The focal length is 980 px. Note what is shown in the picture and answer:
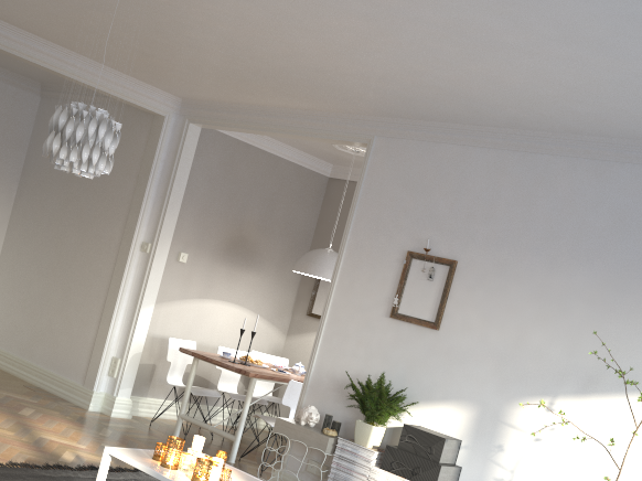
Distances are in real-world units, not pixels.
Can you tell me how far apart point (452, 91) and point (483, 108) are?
12.9 inches

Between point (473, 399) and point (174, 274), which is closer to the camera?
point (473, 399)

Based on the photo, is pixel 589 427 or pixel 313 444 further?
pixel 313 444

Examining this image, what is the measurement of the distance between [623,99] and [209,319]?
505cm

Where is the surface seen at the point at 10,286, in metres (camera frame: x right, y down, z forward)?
(-3.04, 0.44, 9.37)

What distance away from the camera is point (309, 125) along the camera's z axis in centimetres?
750

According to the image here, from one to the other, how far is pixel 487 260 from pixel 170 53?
8.28 ft

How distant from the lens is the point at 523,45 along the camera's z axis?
4.58 metres

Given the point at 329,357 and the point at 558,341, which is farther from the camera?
the point at 329,357

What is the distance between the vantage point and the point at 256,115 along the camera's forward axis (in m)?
7.84

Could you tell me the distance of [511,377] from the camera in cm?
604

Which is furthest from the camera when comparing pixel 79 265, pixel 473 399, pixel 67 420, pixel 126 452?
pixel 79 265

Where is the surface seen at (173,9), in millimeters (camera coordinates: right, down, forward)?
(-821, -1280, 5488)

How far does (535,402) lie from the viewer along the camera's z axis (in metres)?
5.91

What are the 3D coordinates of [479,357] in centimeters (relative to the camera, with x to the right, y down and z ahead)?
(99, 74, 621)

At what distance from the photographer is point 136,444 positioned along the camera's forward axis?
24.1 ft

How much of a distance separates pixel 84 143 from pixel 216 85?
2.73m

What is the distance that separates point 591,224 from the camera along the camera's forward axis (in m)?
5.95

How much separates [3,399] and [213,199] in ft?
8.64

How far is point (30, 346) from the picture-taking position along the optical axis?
29.4 feet

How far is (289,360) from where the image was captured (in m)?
9.94

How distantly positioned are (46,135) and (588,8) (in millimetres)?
6688

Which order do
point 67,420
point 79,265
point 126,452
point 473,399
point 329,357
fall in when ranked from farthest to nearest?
point 79,265, point 67,420, point 329,357, point 473,399, point 126,452
